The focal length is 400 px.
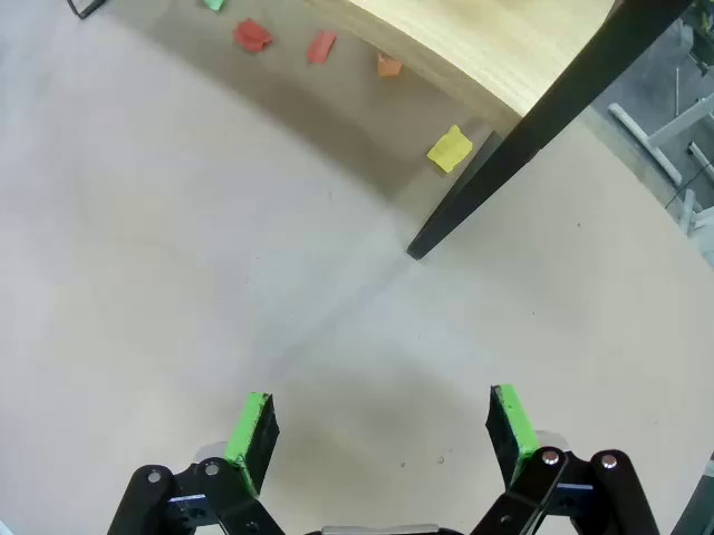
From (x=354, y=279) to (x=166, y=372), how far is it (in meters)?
0.138

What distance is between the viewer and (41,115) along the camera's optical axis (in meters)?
0.255

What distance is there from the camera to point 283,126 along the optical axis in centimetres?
27.5

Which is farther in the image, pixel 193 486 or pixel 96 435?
pixel 96 435

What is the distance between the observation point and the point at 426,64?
0.119 metres

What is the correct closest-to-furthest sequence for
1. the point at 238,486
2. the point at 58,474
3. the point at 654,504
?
1. the point at 238,486
2. the point at 58,474
3. the point at 654,504

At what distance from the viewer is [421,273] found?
266 millimetres

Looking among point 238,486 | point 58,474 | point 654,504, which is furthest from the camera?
point 654,504

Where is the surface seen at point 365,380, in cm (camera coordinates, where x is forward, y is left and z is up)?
(25.0, -0.6, -6.6)

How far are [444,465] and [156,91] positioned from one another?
0.351m

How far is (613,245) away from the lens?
0.289 meters

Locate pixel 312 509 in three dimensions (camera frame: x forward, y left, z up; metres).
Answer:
(0.232, 0.028, -0.153)

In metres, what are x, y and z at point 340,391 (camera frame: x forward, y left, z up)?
(0.248, 0.009, -0.073)

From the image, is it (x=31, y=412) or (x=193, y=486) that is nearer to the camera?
(x=193, y=486)

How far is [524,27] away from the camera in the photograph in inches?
4.68

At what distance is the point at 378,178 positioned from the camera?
10.81 inches

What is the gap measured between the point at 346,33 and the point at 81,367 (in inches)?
13.04

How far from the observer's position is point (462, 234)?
27.4 cm

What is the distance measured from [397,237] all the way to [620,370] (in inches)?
8.42

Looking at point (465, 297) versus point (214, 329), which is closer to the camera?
point (214, 329)

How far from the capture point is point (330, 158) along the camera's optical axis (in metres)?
0.273

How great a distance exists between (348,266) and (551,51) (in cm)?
17.9

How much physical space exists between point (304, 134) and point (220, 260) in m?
0.107
